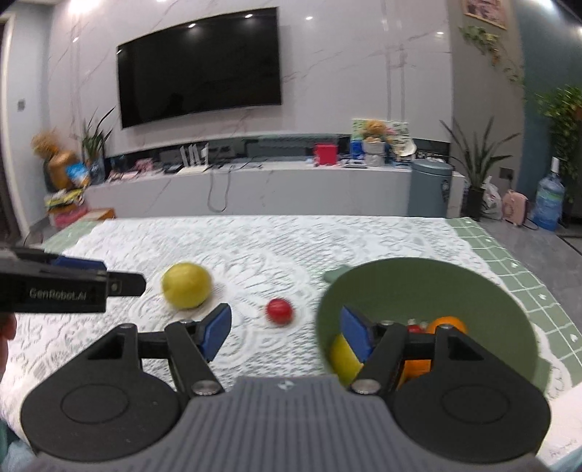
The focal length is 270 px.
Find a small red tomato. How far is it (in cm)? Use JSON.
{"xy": [279, 310], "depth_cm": 29.7}
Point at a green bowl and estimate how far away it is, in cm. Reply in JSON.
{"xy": [403, 289], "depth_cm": 27.1}
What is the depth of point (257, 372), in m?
0.243
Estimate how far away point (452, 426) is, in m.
0.037
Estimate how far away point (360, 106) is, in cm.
156.8
